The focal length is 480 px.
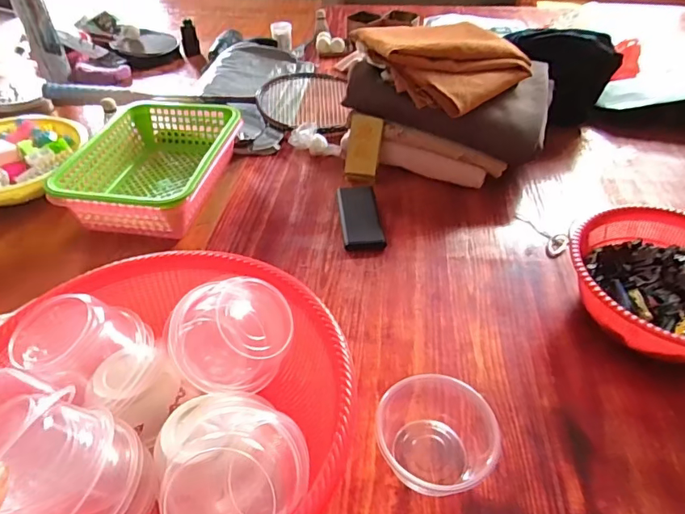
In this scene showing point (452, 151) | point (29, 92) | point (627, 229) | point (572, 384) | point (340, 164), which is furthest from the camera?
point (29, 92)

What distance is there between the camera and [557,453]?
0.494 m

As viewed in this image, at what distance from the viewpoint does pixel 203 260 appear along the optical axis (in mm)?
535

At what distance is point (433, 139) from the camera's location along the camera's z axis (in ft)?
2.632

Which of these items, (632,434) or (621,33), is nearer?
(632,434)

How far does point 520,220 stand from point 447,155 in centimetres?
16.1

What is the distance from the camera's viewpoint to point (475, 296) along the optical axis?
649 mm

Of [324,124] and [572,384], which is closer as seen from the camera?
[572,384]

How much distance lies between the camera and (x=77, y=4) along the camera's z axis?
222.2 centimetres

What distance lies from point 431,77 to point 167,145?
0.504m

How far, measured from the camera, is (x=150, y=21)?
220.6 cm

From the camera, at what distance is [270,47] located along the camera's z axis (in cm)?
118.1

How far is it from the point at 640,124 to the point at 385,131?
605 mm

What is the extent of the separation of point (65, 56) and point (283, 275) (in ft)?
3.226

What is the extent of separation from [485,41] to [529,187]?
0.256 meters

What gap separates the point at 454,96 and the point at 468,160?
0.348ft

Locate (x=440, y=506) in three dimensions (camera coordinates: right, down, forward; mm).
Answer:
(94, 237, 456)

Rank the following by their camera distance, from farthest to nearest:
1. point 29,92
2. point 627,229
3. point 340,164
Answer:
point 29,92
point 340,164
point 627,229

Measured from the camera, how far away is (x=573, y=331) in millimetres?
593

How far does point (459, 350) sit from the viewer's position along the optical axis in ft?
1.923

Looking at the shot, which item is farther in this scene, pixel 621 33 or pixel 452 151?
pixel 621 33

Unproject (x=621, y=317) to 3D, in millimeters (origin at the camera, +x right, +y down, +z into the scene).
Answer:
(306, 66, 525)

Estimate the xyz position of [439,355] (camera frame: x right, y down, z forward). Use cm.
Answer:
(11.8, 11.9, 58.2)
